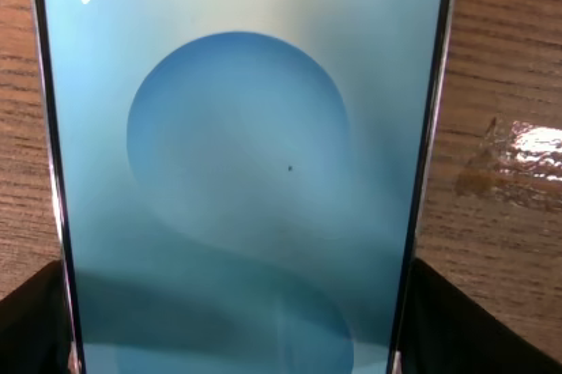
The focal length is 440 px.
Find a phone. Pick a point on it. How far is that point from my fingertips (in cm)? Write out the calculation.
Where the fingertips would meet: pixel (230, 286), depth ≈ 9.5 cm
Phone: pixel (244, 2), depth ≈ 6.9 cm
Forward = object depth − fingertip depth = 6.9 − 9.5 = -2.6 cm
Right of the fingertips ≈ 0.2 cm
Down from the fingertips ≈ -5.4 cm
Distance = √(forward² + right² + down²) = √((-2.6)² + 0.2² + (-5.4)²) = 6.0 cm
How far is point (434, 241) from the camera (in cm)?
9.7
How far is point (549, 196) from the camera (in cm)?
9.4
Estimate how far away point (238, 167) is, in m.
0.076
